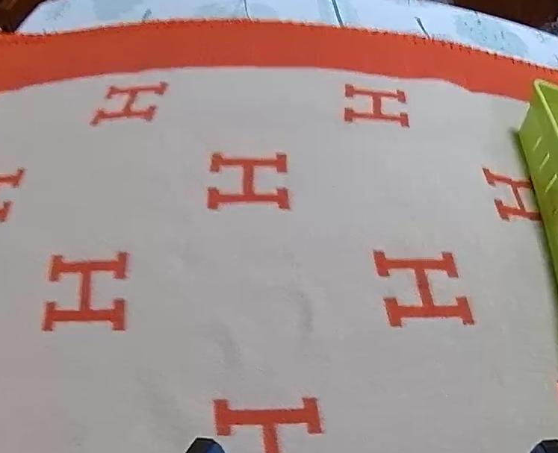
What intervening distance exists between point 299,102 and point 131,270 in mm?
166

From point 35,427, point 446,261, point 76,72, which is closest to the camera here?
point 35,427

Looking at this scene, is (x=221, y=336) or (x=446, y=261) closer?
(x=221, y=336)

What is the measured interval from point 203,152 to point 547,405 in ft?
0.807

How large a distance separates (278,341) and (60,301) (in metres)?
0.117

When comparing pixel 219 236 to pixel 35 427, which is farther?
pixel 219 236

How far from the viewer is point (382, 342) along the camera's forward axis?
0.210 meters

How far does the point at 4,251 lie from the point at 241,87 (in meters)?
0.194

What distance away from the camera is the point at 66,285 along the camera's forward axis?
0.225 m

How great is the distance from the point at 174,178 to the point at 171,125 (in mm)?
51

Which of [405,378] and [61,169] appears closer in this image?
[405,378]

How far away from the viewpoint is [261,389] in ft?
0.639

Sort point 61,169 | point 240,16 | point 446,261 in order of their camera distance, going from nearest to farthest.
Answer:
point 446,261 < point 61,169 < point 240,16

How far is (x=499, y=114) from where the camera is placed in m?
0.336

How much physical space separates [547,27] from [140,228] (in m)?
1.126

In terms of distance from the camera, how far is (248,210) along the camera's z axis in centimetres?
25.7

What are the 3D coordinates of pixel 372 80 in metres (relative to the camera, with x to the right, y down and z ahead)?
(0.068, -0.116, 0.344)

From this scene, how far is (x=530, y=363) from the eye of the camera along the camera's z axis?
20.5 centimetres

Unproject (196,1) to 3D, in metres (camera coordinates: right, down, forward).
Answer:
(-0.095, -0.237, 0.436)

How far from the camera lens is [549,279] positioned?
9.42 inches

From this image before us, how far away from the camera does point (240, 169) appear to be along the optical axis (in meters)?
0.276

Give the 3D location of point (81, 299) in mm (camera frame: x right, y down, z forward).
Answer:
(-103, 32, 220)

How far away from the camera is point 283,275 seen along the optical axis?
232mm
